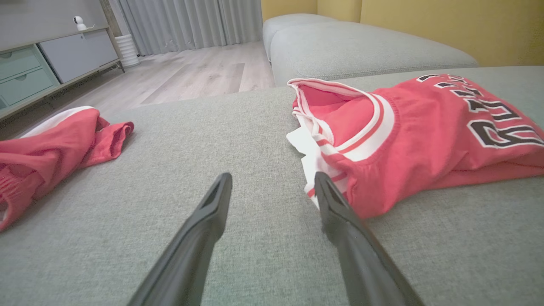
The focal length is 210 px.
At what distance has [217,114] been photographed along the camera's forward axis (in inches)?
11.81

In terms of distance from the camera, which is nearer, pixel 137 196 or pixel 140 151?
pixel 137 196

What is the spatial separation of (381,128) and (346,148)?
0.035 m

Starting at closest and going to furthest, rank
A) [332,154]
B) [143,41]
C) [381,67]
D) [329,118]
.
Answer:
1. [332,154]
2. [329,118]
3. [381,67]
4. [143,41]

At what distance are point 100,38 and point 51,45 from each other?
0.652 meters

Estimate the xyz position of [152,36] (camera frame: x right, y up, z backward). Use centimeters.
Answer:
(-183.7, 194.3, -310.9)

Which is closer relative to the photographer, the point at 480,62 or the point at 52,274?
the point at 52,274

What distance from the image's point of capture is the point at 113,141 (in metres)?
0.244

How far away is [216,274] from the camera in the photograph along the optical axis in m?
0.129

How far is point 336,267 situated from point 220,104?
293 mm

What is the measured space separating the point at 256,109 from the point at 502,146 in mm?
251

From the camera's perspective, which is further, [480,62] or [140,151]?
[480,62]

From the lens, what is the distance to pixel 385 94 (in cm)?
20.1

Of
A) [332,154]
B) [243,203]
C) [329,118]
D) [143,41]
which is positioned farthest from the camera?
[143,41]

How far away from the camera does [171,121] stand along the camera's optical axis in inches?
11.93

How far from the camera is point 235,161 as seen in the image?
20.6 centimetres

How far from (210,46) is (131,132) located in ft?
11.682

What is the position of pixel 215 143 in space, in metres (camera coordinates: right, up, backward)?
(-0.064, 0.022, -0.235)

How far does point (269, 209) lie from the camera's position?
159 mm

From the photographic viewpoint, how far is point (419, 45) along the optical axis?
0.616 metres

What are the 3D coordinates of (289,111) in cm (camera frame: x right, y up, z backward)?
(2.3, 6.7, -27.6)

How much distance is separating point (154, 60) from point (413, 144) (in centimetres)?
356.5

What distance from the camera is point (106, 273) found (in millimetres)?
136
